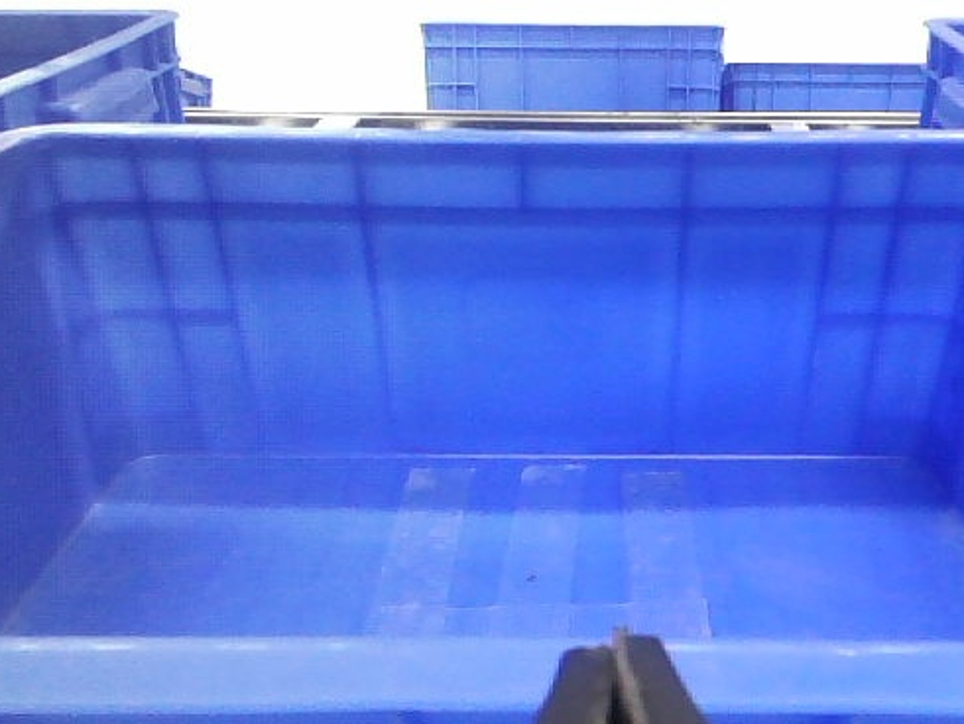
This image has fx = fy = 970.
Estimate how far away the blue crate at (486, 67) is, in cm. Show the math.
Physical size ≈ 43.0 cm
Edges: (427, 66), (720, 69)
Apparent size = √((720 - 427)² + (69 - 66)²) = 293 px
Distance = focal length · physical size / apparent size = 970 · 43.0 / 293 = 142.4 cm
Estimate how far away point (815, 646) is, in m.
0.147
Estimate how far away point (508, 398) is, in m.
0.470
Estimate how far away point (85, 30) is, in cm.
68.2
